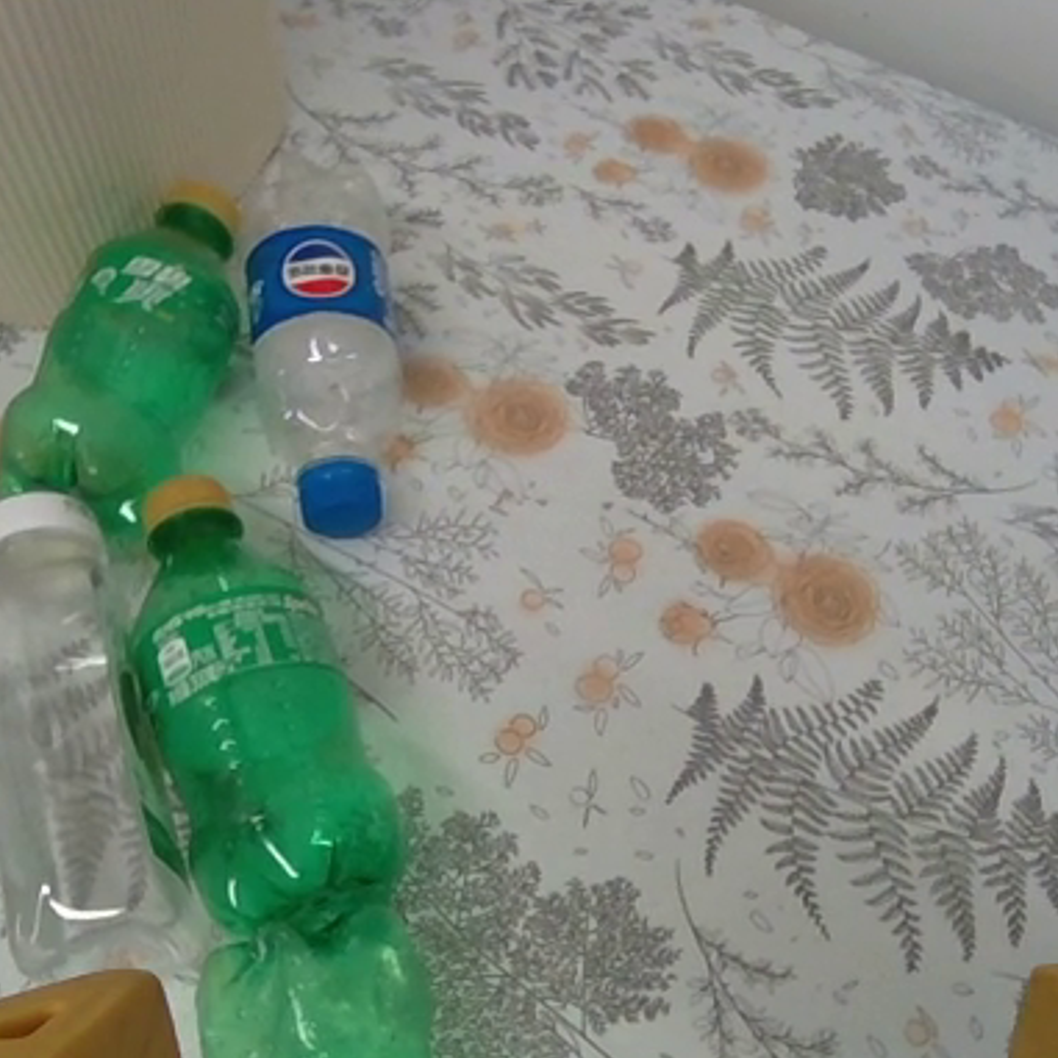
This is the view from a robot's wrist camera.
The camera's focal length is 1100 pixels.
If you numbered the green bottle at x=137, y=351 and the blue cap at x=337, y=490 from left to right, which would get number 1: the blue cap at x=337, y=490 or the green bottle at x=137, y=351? the green bottle
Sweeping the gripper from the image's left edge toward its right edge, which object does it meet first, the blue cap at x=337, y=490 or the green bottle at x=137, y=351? the green bottle
